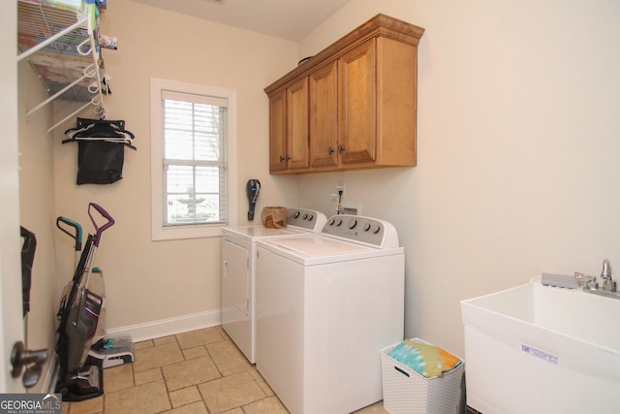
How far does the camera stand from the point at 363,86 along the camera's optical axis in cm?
201

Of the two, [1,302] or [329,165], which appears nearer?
[1,302]

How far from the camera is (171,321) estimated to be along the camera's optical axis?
2.93 metres

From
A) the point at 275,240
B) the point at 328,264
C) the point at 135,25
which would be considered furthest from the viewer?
the point at 135,25

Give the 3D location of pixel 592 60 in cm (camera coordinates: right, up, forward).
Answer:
(114, 59, 132)

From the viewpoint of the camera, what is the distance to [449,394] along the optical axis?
1.69 m

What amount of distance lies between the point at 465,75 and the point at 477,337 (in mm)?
1390

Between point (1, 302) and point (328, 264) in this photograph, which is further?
point (328, 264)

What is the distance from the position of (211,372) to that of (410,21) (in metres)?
2.73

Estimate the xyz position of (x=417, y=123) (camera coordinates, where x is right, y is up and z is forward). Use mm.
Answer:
(685, 533, 2084)

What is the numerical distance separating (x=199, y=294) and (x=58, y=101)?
75.4 inches

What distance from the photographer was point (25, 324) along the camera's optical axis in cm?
149

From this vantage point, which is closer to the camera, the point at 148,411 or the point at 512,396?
the point at 512,396

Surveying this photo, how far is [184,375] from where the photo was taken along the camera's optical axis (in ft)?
7.41

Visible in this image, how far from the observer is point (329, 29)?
9.65 feet

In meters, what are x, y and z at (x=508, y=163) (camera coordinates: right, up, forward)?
(0.98, 0.22, 1.62)

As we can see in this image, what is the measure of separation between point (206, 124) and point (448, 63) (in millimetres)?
2148

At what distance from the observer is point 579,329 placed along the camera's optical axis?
123cm

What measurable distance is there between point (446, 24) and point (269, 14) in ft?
5.42

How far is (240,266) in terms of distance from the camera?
98.7 inches

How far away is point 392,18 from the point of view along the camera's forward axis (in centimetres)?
188

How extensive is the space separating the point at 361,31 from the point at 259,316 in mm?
1940

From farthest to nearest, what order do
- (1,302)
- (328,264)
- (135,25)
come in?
1. (135,25)
2. (328,264)
3. (1,302)
